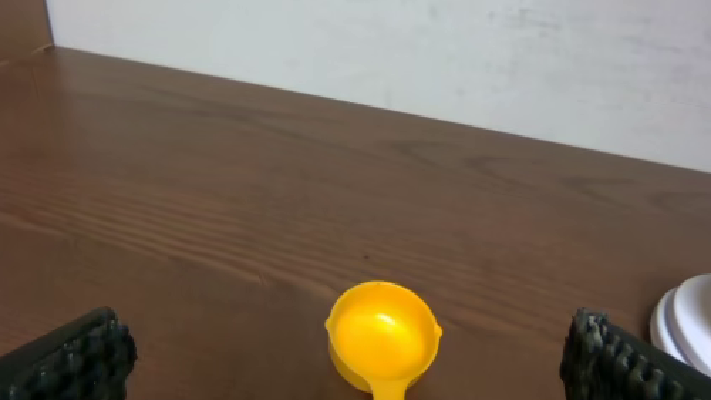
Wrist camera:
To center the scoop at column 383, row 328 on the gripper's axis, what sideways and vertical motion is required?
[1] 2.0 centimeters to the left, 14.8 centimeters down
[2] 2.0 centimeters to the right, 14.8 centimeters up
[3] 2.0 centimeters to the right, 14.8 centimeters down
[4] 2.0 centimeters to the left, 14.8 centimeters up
[3] 2.0 centimeters to the right, 14.8 centimeters down
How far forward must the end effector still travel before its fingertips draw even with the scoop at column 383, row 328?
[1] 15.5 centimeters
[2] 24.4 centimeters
[1] 15.5 centimeters
